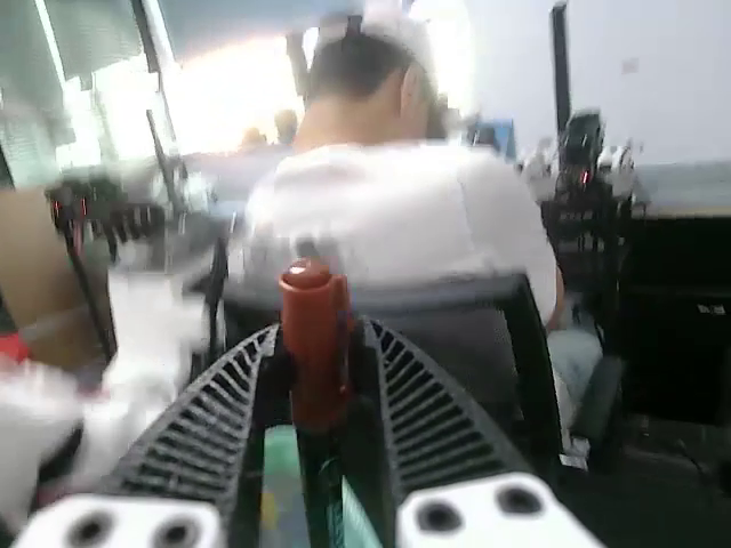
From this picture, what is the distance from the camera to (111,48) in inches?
93.30

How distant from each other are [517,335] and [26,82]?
2622 mm

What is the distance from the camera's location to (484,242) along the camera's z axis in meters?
0.569

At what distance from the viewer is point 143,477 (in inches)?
3.33

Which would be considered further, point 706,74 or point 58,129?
point 58,129

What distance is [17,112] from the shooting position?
2.312m

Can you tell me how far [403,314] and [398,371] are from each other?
0.423 meters

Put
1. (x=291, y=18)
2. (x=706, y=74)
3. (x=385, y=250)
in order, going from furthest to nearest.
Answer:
1. (x=291, y=18)
2. (x=706, y=74)
3. (x=385, y=250)

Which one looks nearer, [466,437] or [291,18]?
[466,437]

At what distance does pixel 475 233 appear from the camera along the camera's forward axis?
564mm

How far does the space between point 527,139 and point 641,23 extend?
0.463 meters

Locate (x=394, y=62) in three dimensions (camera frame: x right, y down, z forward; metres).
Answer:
(0.046, -0.262, 0.660)

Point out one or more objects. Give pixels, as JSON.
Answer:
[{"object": "red pen", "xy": [314, 343]}]

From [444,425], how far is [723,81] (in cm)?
180.1

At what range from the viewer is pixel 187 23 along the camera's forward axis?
222.6 cm

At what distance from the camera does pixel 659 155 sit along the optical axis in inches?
63.10

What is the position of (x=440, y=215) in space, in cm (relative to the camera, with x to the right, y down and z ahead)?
(8.9, -5.8, 56.1)

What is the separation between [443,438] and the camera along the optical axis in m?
0.093
